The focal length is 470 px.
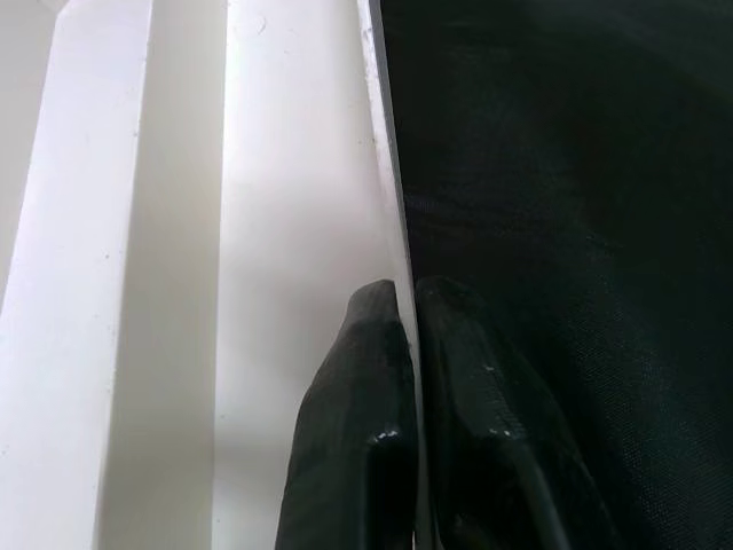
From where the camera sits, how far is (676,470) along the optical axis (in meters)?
0.090

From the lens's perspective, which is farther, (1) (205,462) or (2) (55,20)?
(2) (55,20)

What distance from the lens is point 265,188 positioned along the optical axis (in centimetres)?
15.8

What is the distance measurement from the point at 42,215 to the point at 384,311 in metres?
0.168

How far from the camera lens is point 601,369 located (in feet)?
0.332

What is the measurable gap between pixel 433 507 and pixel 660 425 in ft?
0.184

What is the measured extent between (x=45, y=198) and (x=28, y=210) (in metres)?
0.010

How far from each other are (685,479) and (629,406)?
0.016 m

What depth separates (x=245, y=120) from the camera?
17.0cm

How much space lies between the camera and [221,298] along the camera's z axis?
5.67 inches

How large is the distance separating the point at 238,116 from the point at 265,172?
1.13 inches

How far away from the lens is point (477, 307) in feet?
0.237

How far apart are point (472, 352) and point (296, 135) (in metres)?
0.121

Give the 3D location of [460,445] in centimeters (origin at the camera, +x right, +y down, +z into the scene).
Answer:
(1.2, 2.2, 6.0)

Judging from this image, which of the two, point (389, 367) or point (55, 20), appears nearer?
point (389, 367)

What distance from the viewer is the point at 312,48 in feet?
0.565

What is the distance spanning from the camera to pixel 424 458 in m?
0.069

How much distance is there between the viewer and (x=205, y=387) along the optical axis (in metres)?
0.133

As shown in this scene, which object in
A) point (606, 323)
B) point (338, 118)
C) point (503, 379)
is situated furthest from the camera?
point (338, 118)

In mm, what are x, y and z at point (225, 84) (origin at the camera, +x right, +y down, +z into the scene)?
(-56, -73, 180)

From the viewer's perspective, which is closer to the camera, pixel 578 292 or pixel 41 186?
pixel 578 292

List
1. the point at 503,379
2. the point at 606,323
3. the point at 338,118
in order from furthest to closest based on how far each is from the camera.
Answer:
the point at 338,118 → the point at 606,323 → the point at 503,379

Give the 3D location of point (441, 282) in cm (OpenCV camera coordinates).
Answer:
(1.2, 0.1, 7.9)
